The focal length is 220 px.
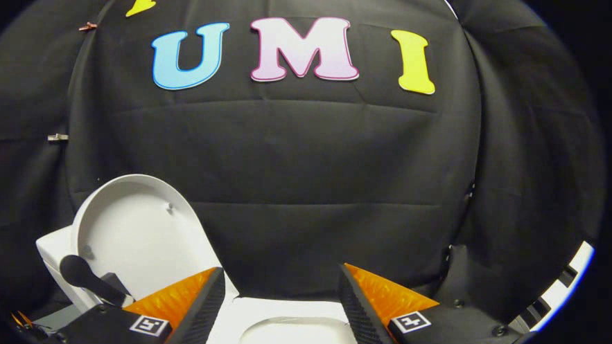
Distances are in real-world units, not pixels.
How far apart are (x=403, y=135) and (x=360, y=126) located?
0.574 ft

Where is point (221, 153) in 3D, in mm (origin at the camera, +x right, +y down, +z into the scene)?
(-290, -75, 731)

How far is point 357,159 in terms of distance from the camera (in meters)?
0.77

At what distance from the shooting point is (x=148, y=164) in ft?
2.35

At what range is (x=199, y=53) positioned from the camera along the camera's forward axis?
647mm

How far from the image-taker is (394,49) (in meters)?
0.69

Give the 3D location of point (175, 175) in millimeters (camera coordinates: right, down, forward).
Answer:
(-487, 14, 732)

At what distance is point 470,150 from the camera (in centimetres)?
79.8

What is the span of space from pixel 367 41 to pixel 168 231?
93.2 cm

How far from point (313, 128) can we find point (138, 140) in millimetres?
686

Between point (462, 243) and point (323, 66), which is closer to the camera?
point (323, 66)

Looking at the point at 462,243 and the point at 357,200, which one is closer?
the point at 357,200

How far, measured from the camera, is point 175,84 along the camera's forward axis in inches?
26.10

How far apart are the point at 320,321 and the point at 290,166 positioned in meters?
0.56

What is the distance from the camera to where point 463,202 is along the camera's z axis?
0.84 metres

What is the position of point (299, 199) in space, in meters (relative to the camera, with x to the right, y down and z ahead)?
(-0.021, 0.112, 0.783)

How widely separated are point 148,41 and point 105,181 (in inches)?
30.04

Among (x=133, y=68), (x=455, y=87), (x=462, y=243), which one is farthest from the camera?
(x=462, y=243)

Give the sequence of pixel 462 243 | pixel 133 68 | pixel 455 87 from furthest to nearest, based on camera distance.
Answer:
pixel 462 243 → pixel 455 87 → pixel 133 68

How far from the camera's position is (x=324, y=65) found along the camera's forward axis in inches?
27.33

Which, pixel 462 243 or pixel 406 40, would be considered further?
pixel 462 243

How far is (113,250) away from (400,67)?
1017 millimetres

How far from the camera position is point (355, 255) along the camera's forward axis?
0.85 meters
